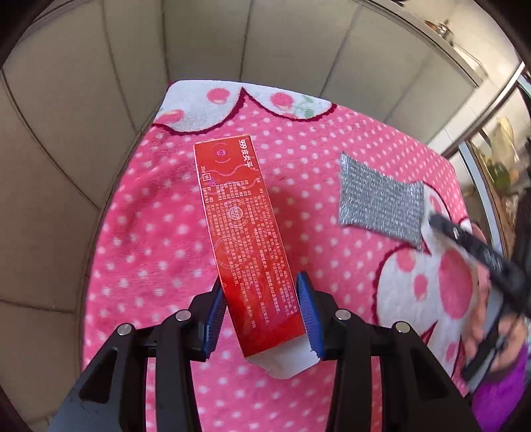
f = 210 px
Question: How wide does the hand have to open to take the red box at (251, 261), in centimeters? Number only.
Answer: 3.9

